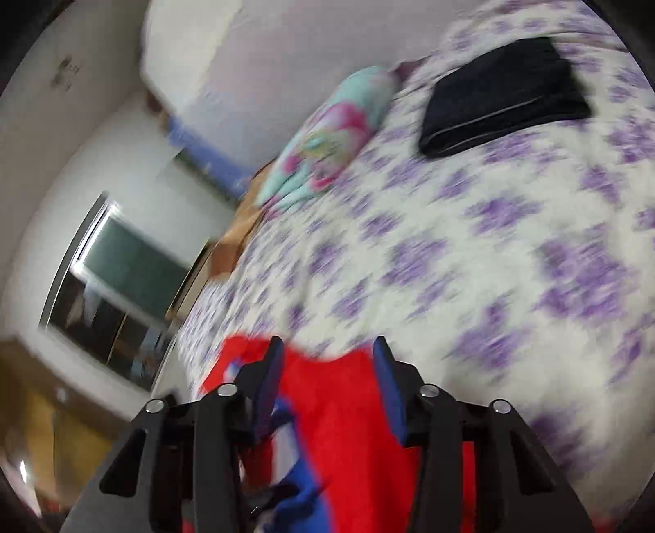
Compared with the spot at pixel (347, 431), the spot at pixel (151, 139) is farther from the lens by 45 in.
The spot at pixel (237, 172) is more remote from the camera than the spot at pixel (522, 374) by 49 in.
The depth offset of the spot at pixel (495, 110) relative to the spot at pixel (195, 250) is -57 in.
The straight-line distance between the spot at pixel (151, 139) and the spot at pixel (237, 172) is 34 in.
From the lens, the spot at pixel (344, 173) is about 17 in away.
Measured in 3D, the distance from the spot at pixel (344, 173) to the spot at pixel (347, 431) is 16 in.
